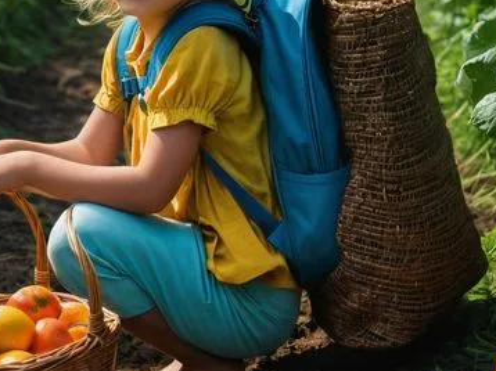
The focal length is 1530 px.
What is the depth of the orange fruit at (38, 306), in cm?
354.9
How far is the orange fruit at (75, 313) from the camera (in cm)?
362.3
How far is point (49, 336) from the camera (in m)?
3.439
